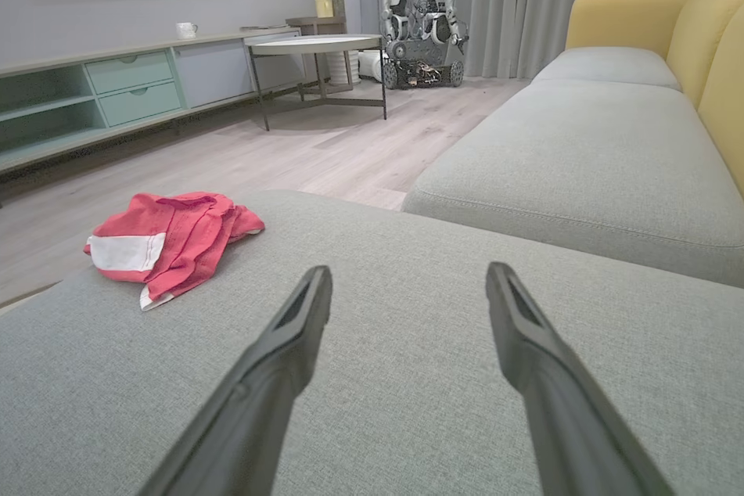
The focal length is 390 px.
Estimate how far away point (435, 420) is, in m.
0.256
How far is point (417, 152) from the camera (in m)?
1.866
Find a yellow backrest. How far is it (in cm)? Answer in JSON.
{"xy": [710, 8], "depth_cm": 135.2}
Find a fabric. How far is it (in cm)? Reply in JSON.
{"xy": [585, 172], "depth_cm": 65.3}
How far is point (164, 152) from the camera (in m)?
2.022
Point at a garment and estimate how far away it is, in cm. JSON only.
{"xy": [157, 244], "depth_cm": 41.0}
